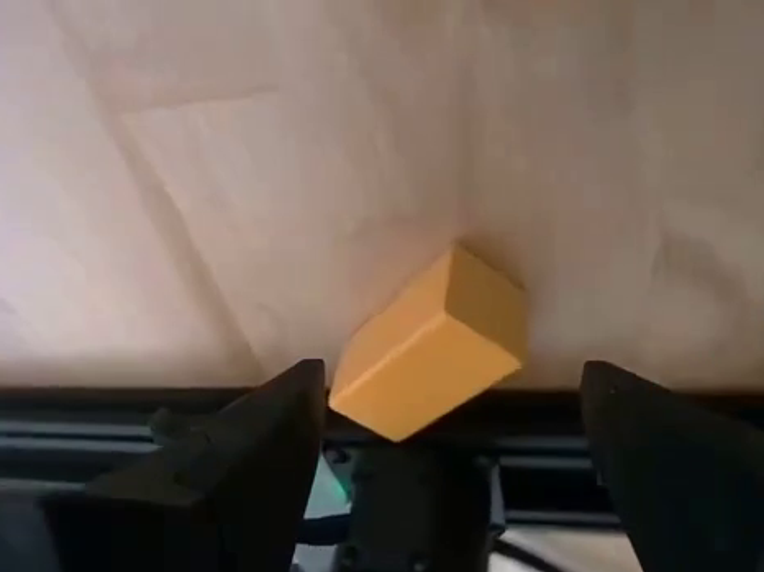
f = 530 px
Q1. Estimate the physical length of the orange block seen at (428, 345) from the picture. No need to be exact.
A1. 3 in.

